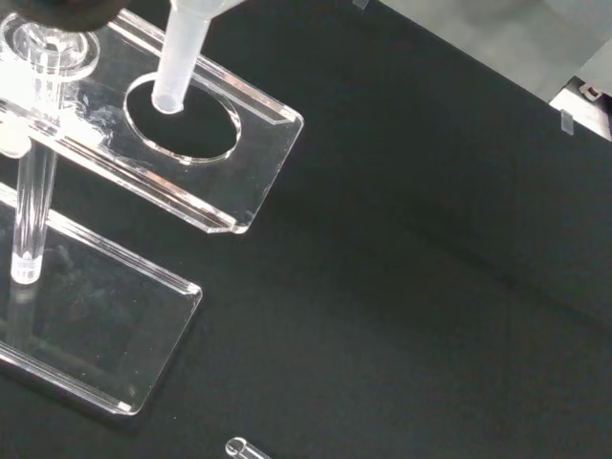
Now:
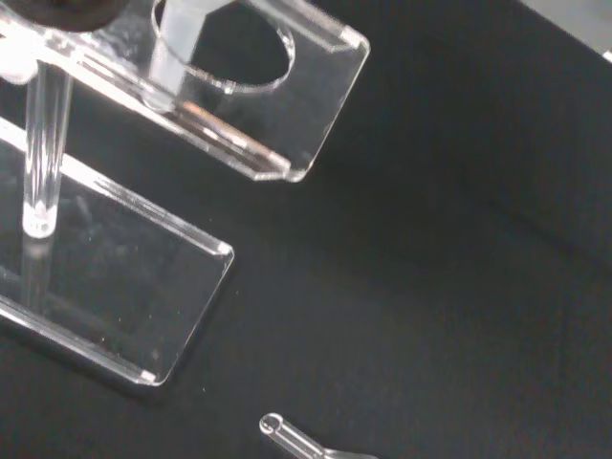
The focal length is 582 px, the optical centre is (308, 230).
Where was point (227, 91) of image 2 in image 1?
[185, 163]
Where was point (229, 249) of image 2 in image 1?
[198, 288]
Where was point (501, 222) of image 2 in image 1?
[448, 258]
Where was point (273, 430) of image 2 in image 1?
[237, 452]
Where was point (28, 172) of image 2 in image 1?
[17, 226]
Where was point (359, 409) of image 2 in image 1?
[317, 432]
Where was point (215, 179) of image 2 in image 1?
[185, 226]
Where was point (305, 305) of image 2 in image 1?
[268, 338]
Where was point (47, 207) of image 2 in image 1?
[33, 257]
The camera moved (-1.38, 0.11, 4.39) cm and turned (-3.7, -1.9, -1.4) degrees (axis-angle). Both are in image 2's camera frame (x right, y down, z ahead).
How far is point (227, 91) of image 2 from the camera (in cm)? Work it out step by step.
In image 1: (185, 163)
Lens distortion: small
With the camera's turn undone = (185, 163) rotated by (3.7, 1.9, 1.4) degrees = (206, 122)
Shift in y = 122 - 91 = 31 px
Pixels from centre = 122 - 230 = -108 px
Depth = (focal length · move down - pixels from centre · move ahead) / shift = (582 · 0.11 - (-108) · 4.39) / 31 = (64.02 - (-474.12)) / 31 = 538.14 / 31 = 17.4 cm
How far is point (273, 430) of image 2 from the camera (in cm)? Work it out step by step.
In image 1: (237, 452)
Lens distortion: small
With the camera's turn undone = (237, 452) rotated by (3.7, 1.9, 1.4) degrees = (253, 408)
Shift in y = 408 - 430 = -22 px
Pixels from centre = 408 - 230 = 178 px
Depth = (focal length · move down - pixels from centre · move ahead) / shift = (582 · 0.11 - 178 · 4.39) / (-22) = (64.02 - 781.42) / (-22) = -717.4 / (-22) = 32.6 cm
